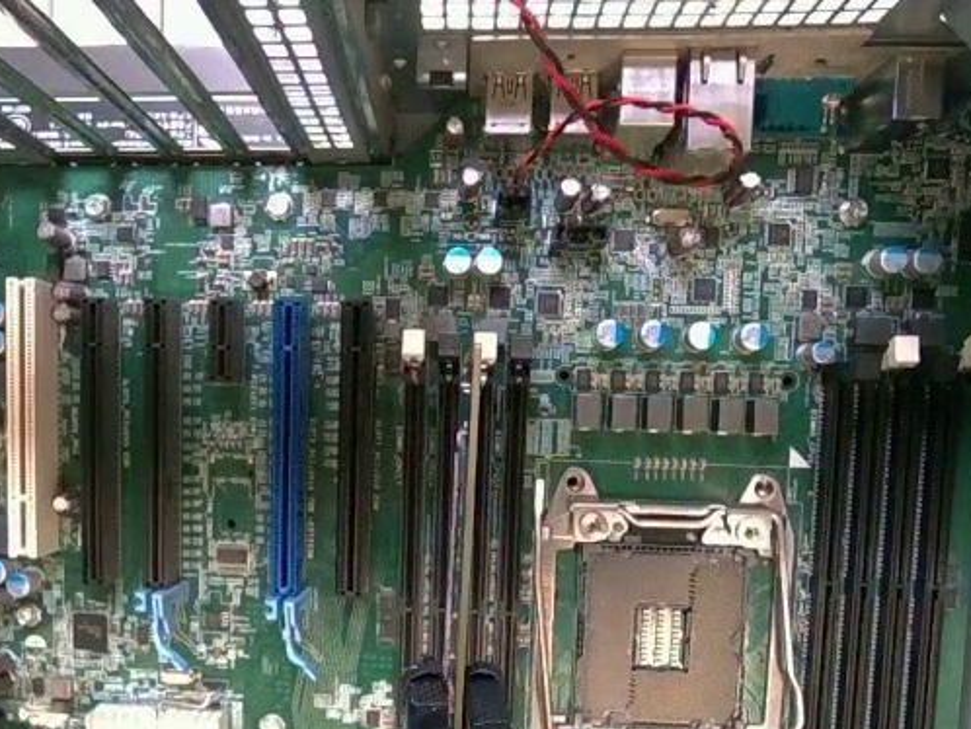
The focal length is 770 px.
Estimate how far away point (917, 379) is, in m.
0.218
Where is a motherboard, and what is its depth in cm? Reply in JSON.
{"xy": [303, 433], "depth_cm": 23.8}
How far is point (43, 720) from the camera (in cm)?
25.5
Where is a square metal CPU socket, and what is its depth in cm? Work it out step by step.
Position in the image: (667, 609)
Endpoints: (658, 727), (666, 547)
Apparent span = sqrt((666 - 658)^2 + (727 - 547)^2) = 180 px
Real span ≈ 5.6 cm
Depth = focal length * real span / apparent span = 770 * 5.6 / 180 = 24.0 cm
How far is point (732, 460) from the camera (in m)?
0.231
